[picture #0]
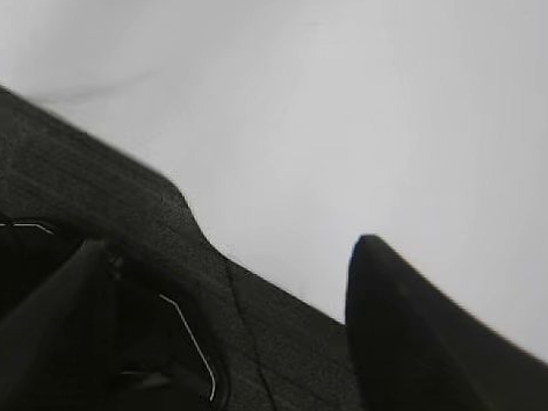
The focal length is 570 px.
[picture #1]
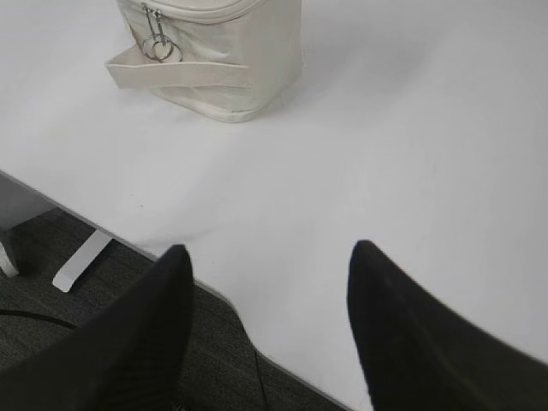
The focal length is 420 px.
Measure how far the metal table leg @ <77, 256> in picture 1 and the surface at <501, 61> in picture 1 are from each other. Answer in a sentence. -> I'd say 111.4cm.
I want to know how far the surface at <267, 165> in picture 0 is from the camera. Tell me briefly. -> Approximately 30.8cm.
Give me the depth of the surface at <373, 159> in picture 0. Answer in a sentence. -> Its depth is about 30.7cm.
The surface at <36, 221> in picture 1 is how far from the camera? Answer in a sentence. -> The camera is 130.0cm from the surface at <36, 221> in picture 1.
